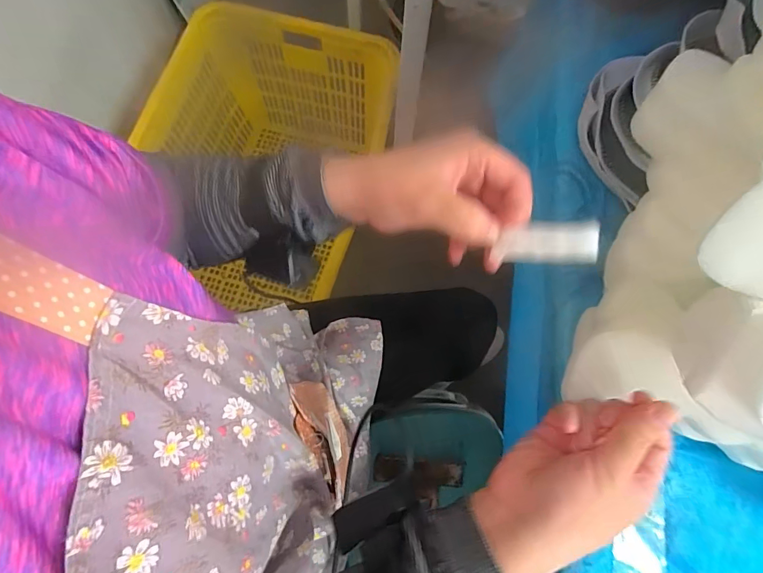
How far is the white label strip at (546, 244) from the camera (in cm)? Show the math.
Endpoints: (496, 242), (599, 241)
Physical size ≈ 5.9 cm
Apparent size = √((599 - 496)² + (242 - 241)²) = 103 px
Focal length ≈ 410 px
Depth = focal length · physical size / apparent size = 410 · 5.9 / 103 = 23.5 cm
